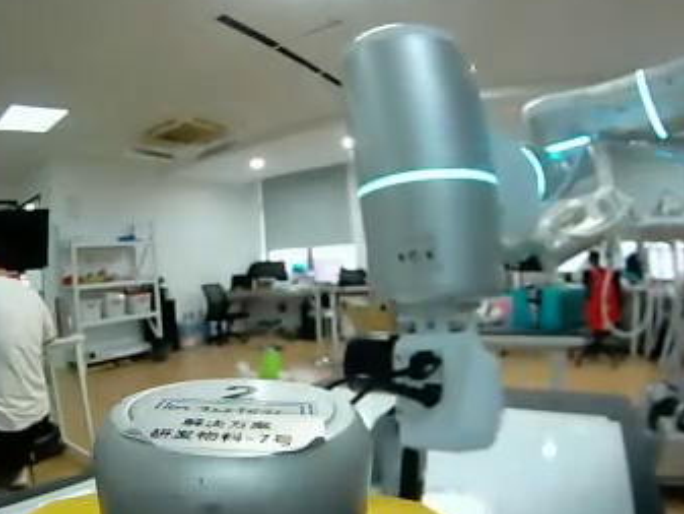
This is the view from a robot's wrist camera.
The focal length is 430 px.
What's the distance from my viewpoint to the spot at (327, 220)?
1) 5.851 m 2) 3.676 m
1
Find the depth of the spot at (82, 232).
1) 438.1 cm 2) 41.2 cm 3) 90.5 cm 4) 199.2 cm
1
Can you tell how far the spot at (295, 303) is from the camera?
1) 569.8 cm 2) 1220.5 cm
1
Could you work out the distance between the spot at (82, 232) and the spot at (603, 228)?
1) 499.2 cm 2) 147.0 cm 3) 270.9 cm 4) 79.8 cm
1
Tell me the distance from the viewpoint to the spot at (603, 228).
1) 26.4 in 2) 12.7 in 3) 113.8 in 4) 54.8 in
4
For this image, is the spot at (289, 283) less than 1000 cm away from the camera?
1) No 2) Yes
2
